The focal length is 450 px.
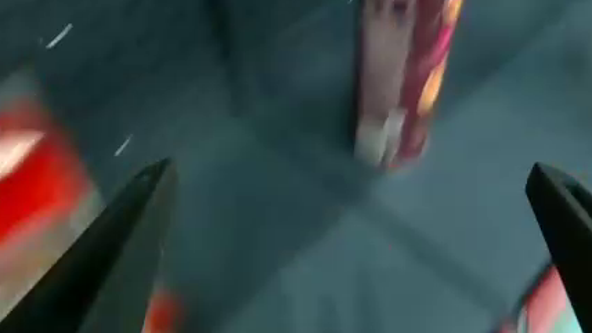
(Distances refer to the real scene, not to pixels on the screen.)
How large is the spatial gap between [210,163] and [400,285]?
192 millimetres

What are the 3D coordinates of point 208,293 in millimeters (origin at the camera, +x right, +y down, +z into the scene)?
(-63, 92, 326)

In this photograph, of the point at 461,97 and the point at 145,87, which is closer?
the point at 145,87

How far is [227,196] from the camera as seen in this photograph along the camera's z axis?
37.9 cm

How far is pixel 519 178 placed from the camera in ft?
1.208

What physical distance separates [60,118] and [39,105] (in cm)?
1.7

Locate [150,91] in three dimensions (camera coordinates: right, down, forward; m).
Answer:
(-0.113, -0.057, 0.367)

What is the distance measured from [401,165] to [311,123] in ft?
0.304

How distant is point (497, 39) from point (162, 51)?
1.147 feet

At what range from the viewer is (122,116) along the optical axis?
0.361 m

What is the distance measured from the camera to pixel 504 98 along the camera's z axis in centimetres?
43.2

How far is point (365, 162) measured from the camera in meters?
0.392

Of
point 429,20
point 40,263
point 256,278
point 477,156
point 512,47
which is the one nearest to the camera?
point 40,263

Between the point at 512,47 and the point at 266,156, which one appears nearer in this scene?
the point at 266,156

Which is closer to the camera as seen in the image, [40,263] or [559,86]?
[40,263]

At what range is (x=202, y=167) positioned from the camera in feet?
1.317

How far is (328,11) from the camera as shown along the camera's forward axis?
0.471 metres

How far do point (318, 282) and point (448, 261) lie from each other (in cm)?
9.6

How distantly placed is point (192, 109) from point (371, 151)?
0.157 metres

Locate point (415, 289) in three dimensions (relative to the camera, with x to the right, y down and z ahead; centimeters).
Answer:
(8.4, 8.7, 31.4)

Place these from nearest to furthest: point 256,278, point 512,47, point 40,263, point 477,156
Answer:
1. point 40,263
2. point 256,278
3. point 477,156
4. point 512,47

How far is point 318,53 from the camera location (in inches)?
19.05

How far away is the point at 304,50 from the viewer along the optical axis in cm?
46.7
